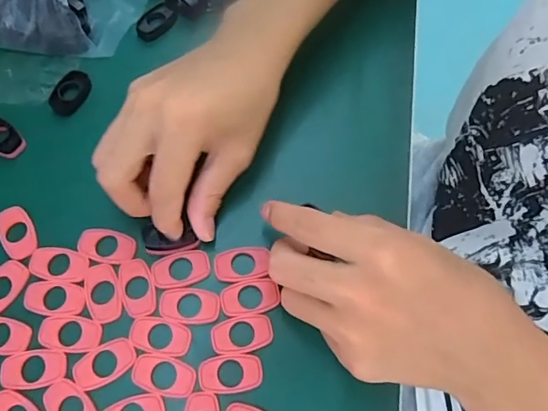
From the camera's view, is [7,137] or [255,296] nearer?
[255,296]

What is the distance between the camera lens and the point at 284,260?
22.3cm

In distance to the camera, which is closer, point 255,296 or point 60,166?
point 255,296

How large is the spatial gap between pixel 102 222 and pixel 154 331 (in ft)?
0.24

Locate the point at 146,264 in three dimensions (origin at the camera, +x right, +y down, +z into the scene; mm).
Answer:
(-71, 33, 259)

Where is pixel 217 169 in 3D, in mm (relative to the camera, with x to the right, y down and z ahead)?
(-31, -19, 249)

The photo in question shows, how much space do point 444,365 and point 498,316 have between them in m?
0.03

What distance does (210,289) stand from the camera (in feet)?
0.84

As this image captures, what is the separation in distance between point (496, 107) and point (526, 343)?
156 mm

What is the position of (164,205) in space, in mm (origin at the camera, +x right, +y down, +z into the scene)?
(-58, 0, 243)

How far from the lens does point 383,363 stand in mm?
215

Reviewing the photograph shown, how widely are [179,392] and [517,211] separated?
24.4 cm

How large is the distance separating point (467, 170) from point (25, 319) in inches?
11.67

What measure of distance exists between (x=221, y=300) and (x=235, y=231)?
0.04 m

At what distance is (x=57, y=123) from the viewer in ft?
0.98

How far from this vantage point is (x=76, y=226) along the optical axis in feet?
0.88

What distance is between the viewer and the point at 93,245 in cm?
26.2

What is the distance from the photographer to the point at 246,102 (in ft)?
0.79

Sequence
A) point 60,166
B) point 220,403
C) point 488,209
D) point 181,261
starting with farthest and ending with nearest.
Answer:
point 488,209 > point 60,166 > point 181,261 > point 220,403

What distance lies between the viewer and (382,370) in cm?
21.6

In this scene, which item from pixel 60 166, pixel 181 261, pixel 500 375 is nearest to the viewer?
pixel 500 375

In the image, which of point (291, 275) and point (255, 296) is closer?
point (291, 275)

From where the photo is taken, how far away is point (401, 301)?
20.5 cm
